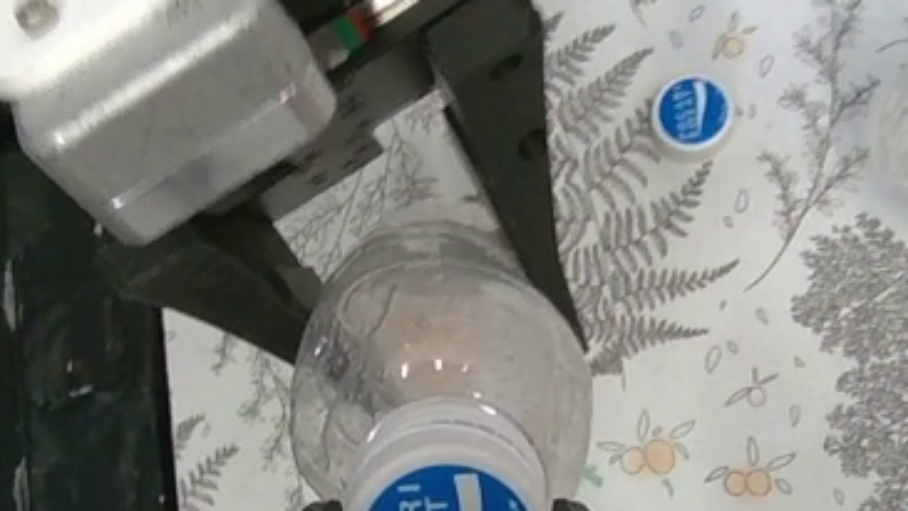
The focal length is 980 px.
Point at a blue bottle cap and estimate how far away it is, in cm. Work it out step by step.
Pixel: (693, 112)
Opposite edges: (653, 117), (733, 117)
Apparent size = 733 - 653 = 80 px
Actual size: about 2.8 cm
Distance = focal length * actual size / apparent size = 980 * 2.8 / 80 = 34.3 cm
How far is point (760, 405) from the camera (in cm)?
35.7
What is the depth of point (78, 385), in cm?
41.9
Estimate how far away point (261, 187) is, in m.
0.230
